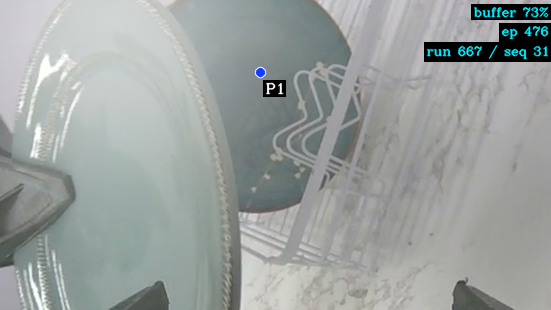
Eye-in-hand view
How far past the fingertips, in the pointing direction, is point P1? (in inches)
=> 13.4 inches.
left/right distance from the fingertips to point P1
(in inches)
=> 1.9 inches to the left.
